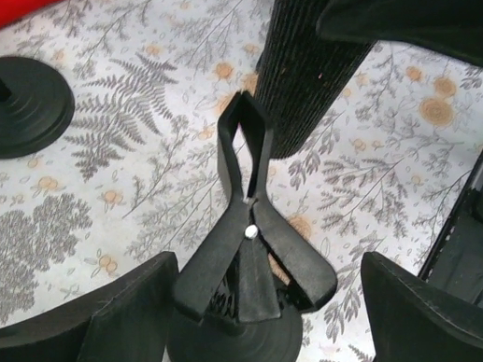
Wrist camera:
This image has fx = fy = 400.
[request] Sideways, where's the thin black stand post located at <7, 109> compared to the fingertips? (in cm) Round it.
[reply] 24 centimeters left
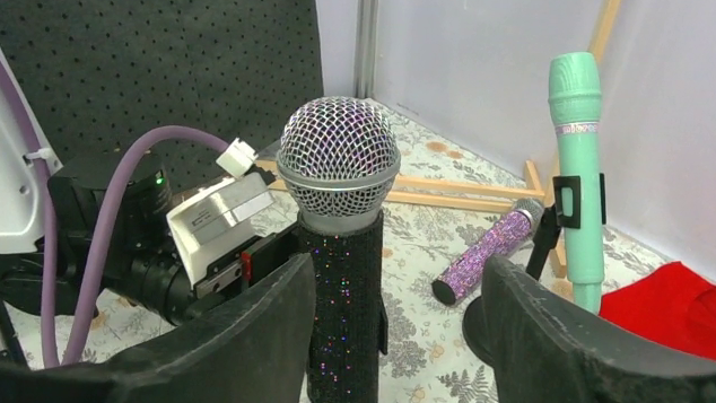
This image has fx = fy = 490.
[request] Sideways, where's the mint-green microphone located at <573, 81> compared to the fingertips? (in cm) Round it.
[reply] 15 centimeters right
